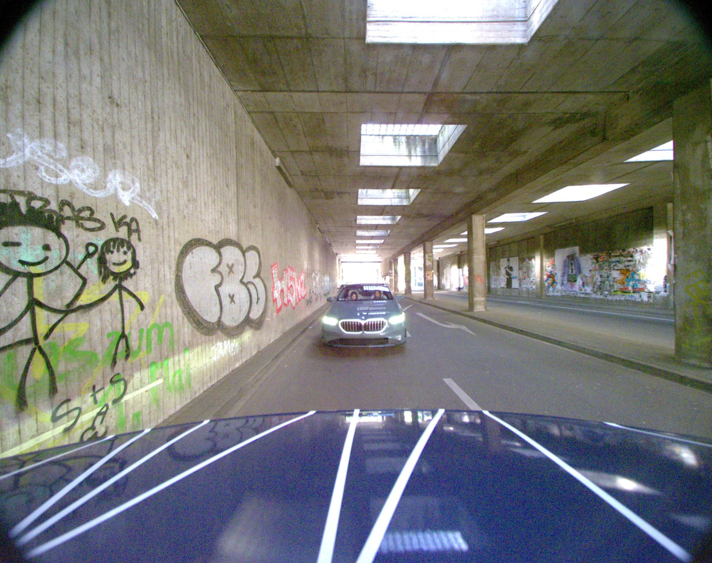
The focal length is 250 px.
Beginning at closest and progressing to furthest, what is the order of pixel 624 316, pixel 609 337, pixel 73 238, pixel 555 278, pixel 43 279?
1. pixel 43 279
2. pixel 73 238
3. pixel 609 337
4. pixel 624 316
5. pixel 555 278

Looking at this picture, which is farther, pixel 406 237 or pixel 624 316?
pixel 406 237

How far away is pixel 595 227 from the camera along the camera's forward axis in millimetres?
13777

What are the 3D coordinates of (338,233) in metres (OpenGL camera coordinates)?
(-1.32, 3.47, -16.99)

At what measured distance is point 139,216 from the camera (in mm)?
2519

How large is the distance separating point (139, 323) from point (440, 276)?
39863mm

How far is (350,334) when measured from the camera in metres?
5.05

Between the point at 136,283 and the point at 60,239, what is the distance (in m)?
0.70

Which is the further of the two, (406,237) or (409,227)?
(406,237)

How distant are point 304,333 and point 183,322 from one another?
525 centimetres

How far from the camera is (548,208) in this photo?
38.7 feet

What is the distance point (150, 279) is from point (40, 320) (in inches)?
38.6

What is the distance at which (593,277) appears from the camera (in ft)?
46.0

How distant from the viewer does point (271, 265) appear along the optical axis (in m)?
6.45

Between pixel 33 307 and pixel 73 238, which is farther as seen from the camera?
pixel 73 238

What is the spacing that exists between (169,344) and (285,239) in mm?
5325

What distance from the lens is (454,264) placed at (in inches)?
1322

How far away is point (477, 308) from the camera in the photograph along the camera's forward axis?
10.5m

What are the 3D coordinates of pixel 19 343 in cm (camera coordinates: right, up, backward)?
(-214, -38, -159)

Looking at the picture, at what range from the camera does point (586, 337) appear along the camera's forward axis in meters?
6.29

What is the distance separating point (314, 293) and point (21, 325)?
37.7 ft

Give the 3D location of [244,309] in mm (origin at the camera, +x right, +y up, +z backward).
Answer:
(-2166, -488, -4801)

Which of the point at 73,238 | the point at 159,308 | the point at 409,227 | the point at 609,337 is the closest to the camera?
the point at 73,238
